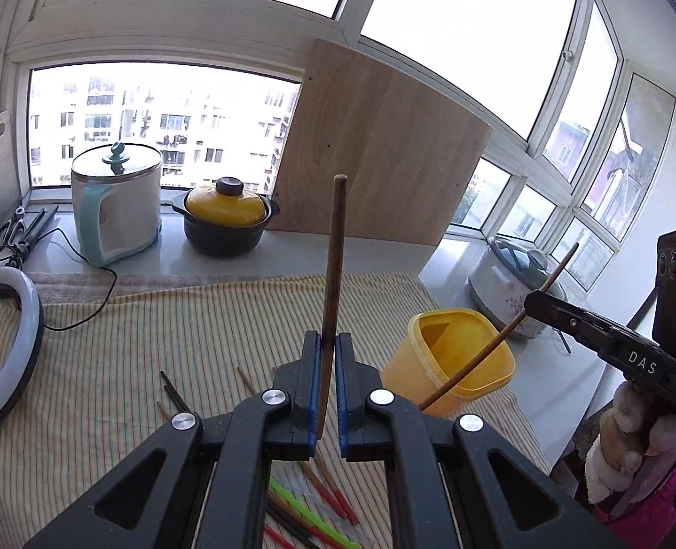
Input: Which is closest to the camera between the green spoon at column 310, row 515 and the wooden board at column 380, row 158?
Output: The green spoon.
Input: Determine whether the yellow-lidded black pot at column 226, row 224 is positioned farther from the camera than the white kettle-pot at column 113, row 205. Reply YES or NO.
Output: YES.
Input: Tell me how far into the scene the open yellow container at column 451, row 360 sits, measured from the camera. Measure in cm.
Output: About 37.8 cm.
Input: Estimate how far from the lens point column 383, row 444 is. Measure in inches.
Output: About 2.6 in.
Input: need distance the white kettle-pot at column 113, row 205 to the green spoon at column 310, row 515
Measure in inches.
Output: About 17.9 in.
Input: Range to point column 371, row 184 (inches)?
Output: About 25.0 in.
